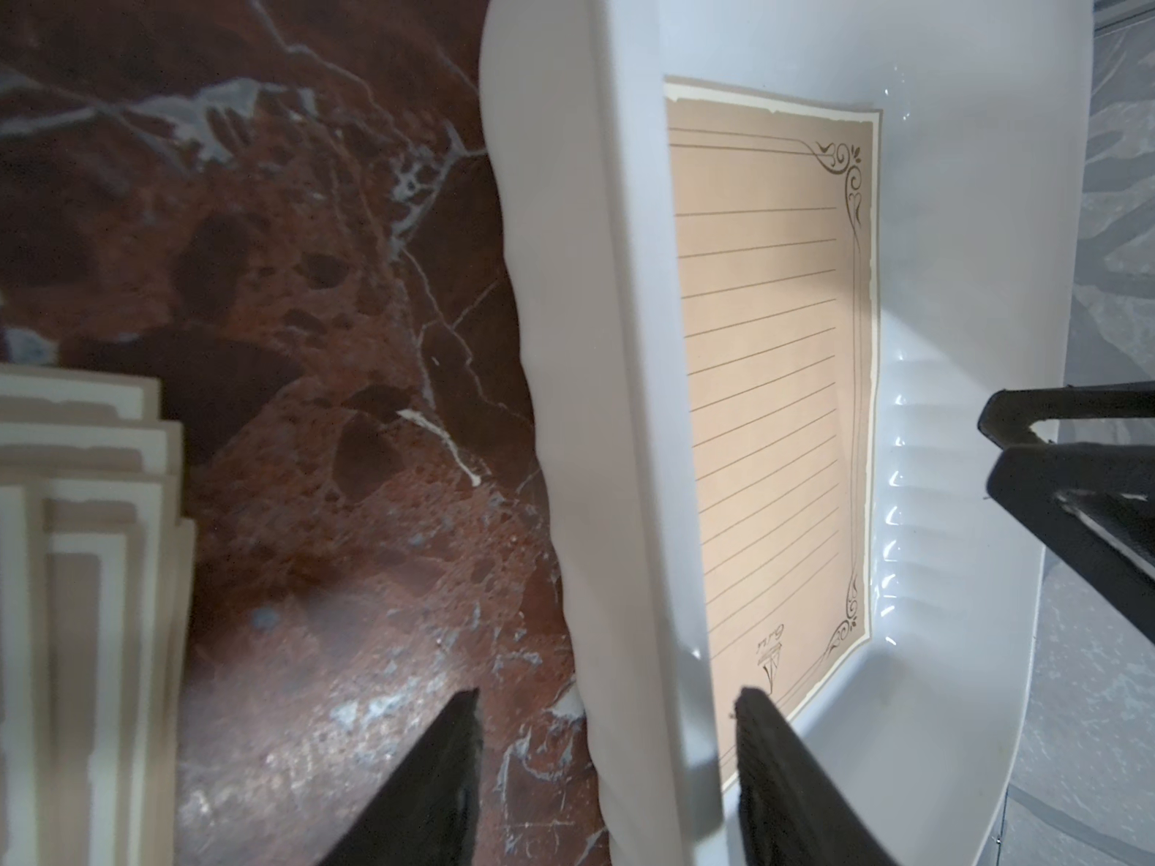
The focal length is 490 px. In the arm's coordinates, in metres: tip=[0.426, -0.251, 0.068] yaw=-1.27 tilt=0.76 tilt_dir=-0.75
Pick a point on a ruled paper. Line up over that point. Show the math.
Ruled paper: pixel (770, 172)
Where the gripper would land: (609, 714)
Error right in the picture ≈ 0.111 m
Error up in the picture ≈ 0.130 m
Picture right, in the arm's axes = (cos(yaw), sin(yaw)) = (cos(-1.27), sin(-1.27)) = (0.296, -0.955)
Picture up, in the arm's axes = (-sin(yaw), cos(yaw)) = (0.955, 0.296)
Move = error right · picture right + error up · picture up = 0.111 · (0.296, -0.955) + 0.130 · (0.955, 0.296) = (0.157, -0.068) m
New position = tip + move = (0.426, -0.251) + (0.157, -0.068) = (0.583, -0.319) m
Length of the move = √(0.157² + (-0.068)²) = 0.171 m
Lined up before moving (within 0.02 m)? 0.171 ≥ 0.02, so no
